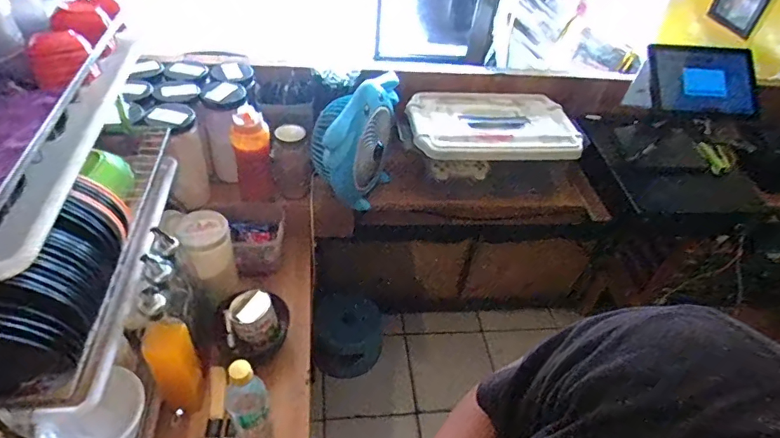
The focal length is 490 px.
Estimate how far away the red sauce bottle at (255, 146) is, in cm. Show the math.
Endpoints: (247, 104), (255, 201)
Actual size ≈ 19.8 cm
Size in the image = √((255 - 247)² + (201 - 104)²) = 97 px
Depth = focal length × actual size / size in the image = 490 × 19.8 / 97 = 100.0 cm
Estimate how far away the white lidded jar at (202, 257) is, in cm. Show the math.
Endpoints: (195, 210), (217, 305)
Actual size ≈ 17.6 cm
Size in the image = √((217 - 195)² + (305 - 210)²) = 98 px
Depth = focal length × actual size / size in the image = 490 × 17.6 / 98 = 88.0 cm
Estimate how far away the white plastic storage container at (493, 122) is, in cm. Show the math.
Endpoints: (410, 132), (582, 133)
Actual size ≈ 39.3 cm
Size in the image = √((582 - 410)² + (133 - 132)²) = 172 px
Depth = focal length × actual size / size in the image = 490 × 39.3 / 172 = 112.0 cm
